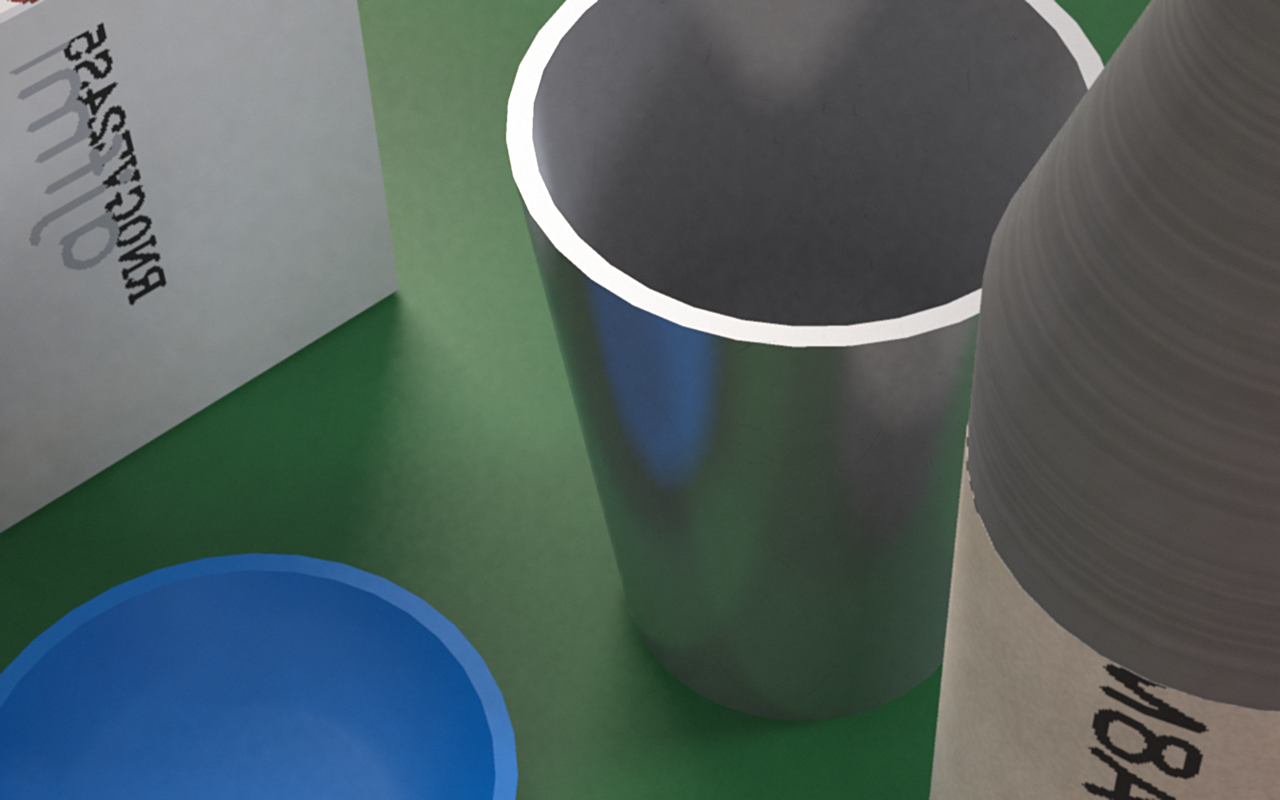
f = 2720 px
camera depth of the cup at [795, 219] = 39 cm
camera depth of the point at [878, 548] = 35 cm
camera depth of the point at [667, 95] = 37 cm
